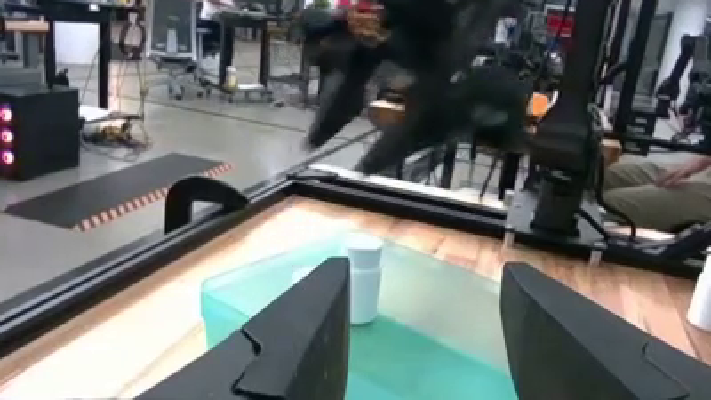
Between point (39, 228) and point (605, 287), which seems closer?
point (605, 287)

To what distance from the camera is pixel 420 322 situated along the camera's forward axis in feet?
1.69

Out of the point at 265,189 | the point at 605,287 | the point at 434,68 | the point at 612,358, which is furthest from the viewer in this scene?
the point at 265,189

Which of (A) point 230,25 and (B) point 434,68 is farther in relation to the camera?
(A) point 230,25

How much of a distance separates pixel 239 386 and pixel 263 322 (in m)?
0.02

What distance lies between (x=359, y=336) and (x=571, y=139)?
0.36 m

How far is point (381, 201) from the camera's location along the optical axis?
82.7 centimetres

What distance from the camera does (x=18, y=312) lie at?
0.46 meters

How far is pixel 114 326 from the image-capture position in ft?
1.58

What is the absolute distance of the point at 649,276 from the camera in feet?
2.27

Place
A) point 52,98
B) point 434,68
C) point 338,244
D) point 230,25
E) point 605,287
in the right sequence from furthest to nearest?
point 230,25, point 52,98, point 605,287, point 338,244, point 434,68

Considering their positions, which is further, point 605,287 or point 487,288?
point 605,287

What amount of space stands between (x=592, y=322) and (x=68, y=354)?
448 millimetres

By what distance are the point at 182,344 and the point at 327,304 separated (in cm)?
41.3

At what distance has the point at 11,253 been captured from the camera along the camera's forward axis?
245.4 centimetres

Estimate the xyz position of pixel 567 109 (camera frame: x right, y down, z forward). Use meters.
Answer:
(0.254, -0.108, 0.675)

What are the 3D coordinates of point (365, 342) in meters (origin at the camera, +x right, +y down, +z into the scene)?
(0.009, 0.121, 0.493)

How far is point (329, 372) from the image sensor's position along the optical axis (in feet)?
0.29

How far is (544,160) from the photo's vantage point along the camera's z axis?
2.310ft

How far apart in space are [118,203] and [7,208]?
0.51m

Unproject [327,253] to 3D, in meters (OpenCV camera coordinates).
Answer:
(-0.023, 0.046, 0.506)

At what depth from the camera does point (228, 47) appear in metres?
5.39

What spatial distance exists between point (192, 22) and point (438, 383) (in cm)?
530.1
